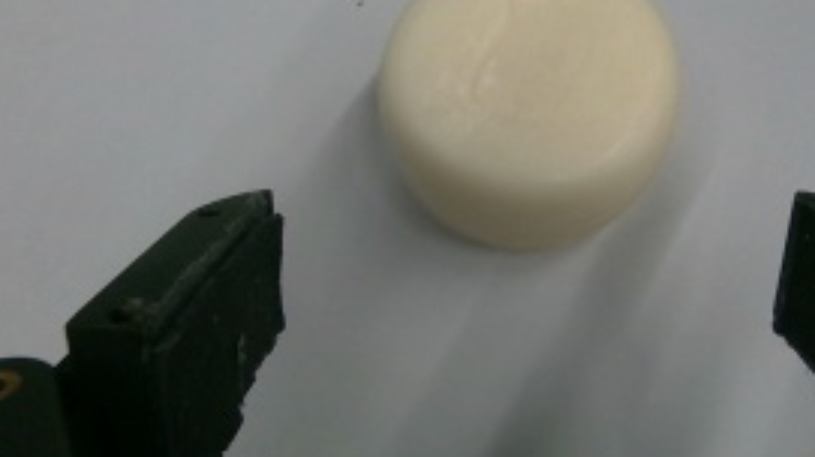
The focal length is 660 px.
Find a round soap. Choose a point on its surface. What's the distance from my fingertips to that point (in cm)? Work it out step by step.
Where the fingertips would meet: at (528, 230), depth ~ 11.4 cm
Round soap: at (527, 73), depth ~ 13.4 cm
Forward = object depth - fingertip depth = 13.4 - 11.4 = 2.0 cm
Right of the fingertips ~ 0.2 cm
Down from the fingertips ~ -3.1 cm
Straight-line distance = sqrt(forward**2 + right**2 + down**2) = sqrt(2.0**2 + 0.2**2 + (-3.1)**2) = 3.7 cm
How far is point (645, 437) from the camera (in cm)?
14.5
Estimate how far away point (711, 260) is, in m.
0.16
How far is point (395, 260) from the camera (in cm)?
16.2
